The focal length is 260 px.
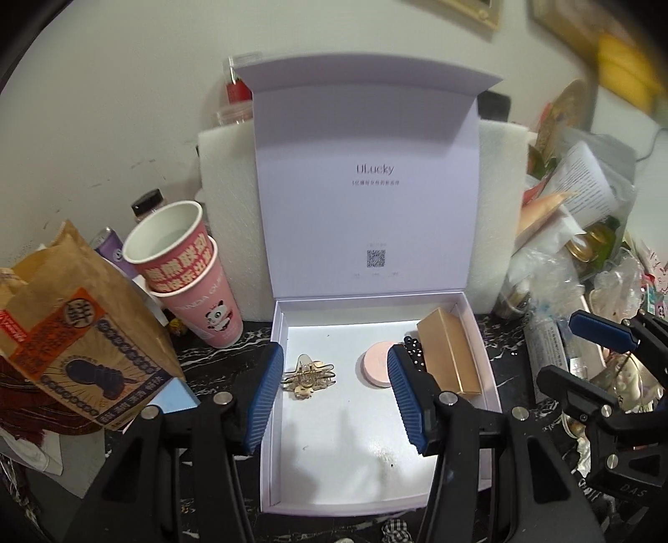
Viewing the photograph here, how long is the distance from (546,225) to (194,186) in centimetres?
55.1

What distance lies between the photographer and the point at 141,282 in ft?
1.001

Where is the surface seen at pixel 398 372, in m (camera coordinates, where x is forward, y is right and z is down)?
(0.101, 0.027, 0.038)

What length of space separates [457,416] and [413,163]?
221 mm

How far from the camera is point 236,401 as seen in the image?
0.077 meters

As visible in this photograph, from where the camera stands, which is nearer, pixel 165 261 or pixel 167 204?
pixel 165 261

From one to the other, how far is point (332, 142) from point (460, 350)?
0.246m

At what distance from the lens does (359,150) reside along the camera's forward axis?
21.5 cm

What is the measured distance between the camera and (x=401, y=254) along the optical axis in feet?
0.851

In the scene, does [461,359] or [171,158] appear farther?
[171,158]

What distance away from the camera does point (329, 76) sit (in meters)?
0.171

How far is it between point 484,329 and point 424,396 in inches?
11.51

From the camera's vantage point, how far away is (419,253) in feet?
0.848

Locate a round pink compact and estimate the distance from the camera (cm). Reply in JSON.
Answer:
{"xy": [377, 364], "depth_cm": 26.5}

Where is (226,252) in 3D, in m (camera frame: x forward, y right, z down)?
(0.265, -0.118, -0.033)

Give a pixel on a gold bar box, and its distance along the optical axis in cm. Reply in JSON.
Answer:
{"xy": [453, 353], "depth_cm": 23.2}

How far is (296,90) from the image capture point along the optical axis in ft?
0.617

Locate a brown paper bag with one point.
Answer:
[75, 343]

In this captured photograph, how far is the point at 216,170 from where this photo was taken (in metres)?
0.222

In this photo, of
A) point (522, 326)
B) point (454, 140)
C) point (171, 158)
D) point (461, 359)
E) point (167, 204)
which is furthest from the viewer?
point (167, 204)
